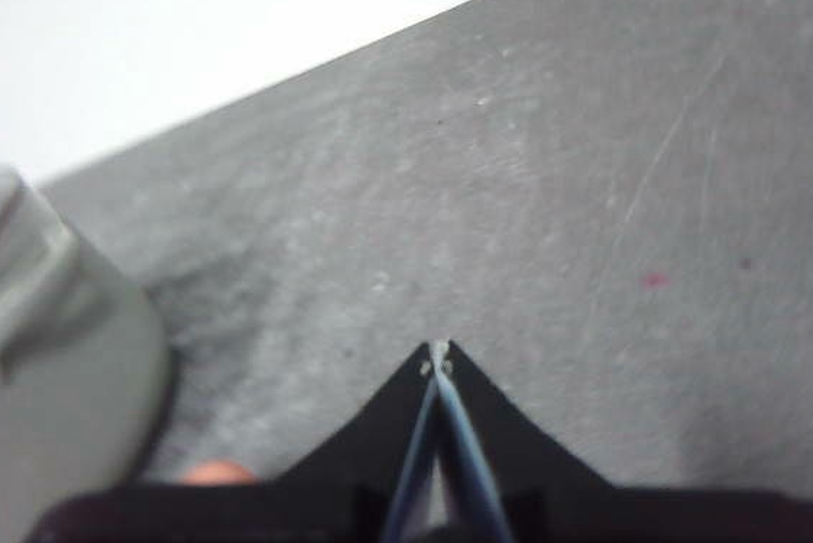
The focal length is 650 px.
Euclidean distance, fingertips → the pot near [36, 367]? (Unit: centimetres)
=> approximately 23.2 cm
